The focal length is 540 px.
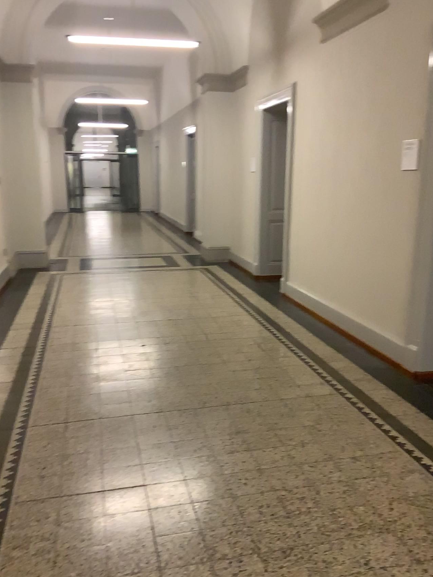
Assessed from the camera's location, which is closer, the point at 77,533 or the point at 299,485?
the point at 77,533

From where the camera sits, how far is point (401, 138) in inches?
164

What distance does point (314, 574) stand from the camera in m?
2.07

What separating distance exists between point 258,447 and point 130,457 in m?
0.71

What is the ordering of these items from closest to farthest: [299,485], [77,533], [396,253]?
1. [77,533]
2. [299,485]
3. [396,253]

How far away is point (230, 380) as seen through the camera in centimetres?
403

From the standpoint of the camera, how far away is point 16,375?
414 cm

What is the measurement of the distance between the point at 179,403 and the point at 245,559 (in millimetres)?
1543

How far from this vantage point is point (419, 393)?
3753 mm

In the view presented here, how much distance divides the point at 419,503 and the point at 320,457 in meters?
0.58

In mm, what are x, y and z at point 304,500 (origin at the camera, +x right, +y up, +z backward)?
(418, -1005, -2547)

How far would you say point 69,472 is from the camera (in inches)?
109

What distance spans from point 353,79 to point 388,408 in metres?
3.00

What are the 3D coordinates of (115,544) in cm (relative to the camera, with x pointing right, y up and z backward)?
(-42, -106, -224)

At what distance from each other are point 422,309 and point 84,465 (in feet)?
8.39

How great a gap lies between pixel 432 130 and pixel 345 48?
168 cm

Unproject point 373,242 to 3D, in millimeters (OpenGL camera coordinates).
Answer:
(1357, 393, -4645)

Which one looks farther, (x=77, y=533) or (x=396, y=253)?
(x=396, y=253)

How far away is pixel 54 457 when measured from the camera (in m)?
2.93

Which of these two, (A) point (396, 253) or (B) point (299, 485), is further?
(A) point (396, 253)

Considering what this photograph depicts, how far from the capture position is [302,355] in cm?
458

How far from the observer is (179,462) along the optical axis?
289 cm

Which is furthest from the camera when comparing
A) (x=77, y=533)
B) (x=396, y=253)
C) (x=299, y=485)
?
(x=396, y=253)
